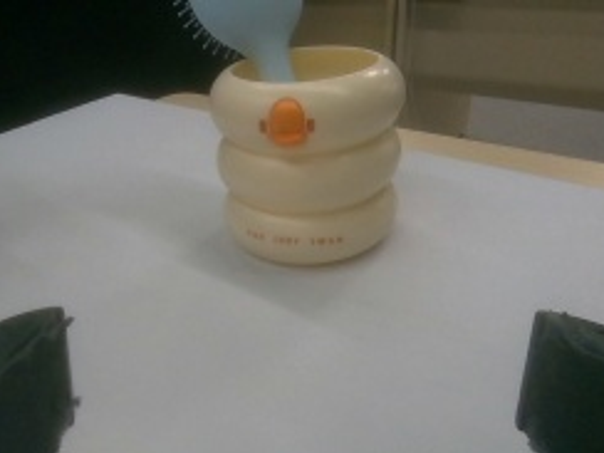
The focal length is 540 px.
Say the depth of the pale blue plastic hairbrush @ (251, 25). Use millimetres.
about 280 millimetres
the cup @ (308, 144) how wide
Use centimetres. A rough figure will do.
about 10 centimetres
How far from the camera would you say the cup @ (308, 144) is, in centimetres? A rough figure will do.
about 26 centimetres
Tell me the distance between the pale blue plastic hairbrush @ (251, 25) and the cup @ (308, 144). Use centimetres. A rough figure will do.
about 8 centimetres
